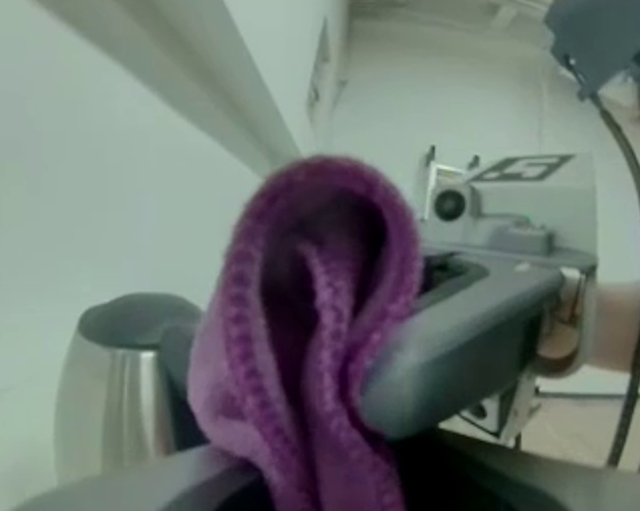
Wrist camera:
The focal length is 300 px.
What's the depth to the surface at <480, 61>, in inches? Around 79.2 inches.
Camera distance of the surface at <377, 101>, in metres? Around 2.081 metres.
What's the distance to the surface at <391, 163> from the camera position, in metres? Around 2.081 metres.
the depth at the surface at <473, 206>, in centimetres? Around 16.1 centimetres.
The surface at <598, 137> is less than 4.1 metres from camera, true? Yes.
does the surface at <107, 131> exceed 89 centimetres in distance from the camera No.
